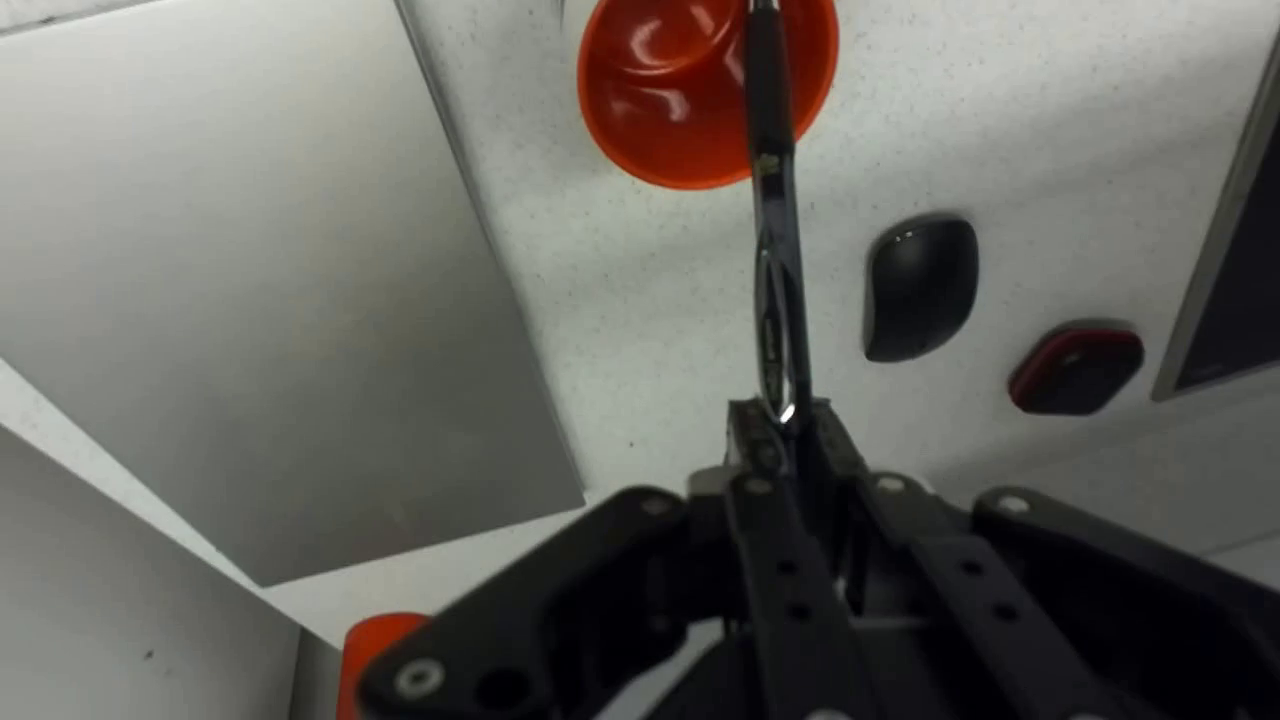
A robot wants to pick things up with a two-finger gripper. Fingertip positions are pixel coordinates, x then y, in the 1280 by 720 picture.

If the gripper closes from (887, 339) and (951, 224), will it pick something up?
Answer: No

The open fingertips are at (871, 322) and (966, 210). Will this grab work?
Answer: No

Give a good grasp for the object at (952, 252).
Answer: [[850, 311], [982, 274]]

